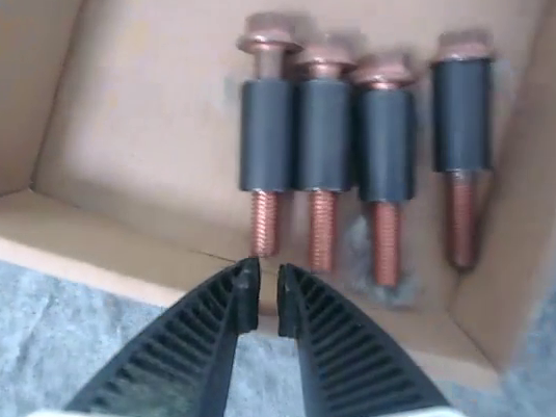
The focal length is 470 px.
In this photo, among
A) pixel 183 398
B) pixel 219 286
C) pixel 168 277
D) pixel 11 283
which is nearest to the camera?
pixel 183 398

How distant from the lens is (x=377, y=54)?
16.1cm

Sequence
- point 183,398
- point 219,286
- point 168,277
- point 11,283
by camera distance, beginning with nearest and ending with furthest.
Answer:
point 183,398 < point 219,286 < point 168,277 < point 11,283

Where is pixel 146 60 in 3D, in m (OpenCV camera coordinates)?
(-0.045, -0.051, 0.164)

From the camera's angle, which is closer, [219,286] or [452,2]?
[219,286]

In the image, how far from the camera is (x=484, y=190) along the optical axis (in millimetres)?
167

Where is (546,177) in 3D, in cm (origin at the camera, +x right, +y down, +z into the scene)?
(8.2, -1.0, 14.0)

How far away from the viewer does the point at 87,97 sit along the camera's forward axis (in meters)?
0.167

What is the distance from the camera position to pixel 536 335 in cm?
16.4

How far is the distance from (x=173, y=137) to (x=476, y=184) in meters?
0.109

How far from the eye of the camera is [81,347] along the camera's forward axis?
16.8 centimetres

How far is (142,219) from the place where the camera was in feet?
0.550

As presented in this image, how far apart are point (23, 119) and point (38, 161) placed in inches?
0.71

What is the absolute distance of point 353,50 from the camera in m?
0.161

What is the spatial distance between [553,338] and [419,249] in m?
0.057

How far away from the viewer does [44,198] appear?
0.546 ft

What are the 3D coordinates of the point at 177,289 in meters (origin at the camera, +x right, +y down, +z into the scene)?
(-0.029, 0.024, 0.138)

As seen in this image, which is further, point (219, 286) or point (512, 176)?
point (512, 176)

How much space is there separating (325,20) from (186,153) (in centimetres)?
6.7

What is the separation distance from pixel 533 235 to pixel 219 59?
0.381ft

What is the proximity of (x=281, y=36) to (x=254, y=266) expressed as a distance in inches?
3.11

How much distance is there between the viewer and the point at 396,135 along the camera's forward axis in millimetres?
155

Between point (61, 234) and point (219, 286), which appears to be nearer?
point (219, 286)
